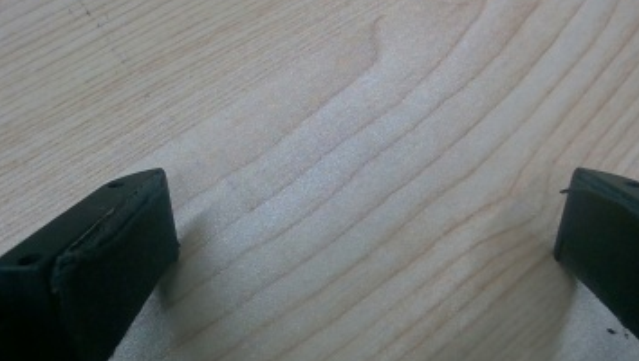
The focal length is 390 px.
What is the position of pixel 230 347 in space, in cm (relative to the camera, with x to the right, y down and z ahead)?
(-2.1, 3.9, 9.1)

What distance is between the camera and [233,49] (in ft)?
0.405

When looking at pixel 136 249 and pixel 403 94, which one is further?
pixel 403 94

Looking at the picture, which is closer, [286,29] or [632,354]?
[632,354]

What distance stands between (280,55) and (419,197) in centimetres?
6.1

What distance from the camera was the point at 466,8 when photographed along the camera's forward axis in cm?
12.7

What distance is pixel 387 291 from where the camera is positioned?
9.4cm

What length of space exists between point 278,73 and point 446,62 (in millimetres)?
51

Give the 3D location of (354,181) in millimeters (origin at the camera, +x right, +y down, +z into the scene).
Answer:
(10, 0, 105)

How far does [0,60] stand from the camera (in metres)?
0.125

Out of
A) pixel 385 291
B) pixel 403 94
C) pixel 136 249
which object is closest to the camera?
pixel 136 249

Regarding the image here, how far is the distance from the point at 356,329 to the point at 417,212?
0.033 m

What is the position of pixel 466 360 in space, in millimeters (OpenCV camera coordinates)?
(34, 42, 88)

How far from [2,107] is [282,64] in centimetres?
8.2

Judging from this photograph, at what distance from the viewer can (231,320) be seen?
9.3cm

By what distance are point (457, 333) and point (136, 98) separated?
10.9 centimetres

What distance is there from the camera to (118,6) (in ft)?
0.432

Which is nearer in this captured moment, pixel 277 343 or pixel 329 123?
pixel 277 343

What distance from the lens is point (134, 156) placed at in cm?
11.1

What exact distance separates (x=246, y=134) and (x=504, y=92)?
0.076m

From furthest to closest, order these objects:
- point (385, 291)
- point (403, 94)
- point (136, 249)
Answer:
point (403, 94) → point (385, 291) → point (136, 249)

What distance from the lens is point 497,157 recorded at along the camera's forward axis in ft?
0.348

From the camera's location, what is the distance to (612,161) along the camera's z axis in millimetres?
104
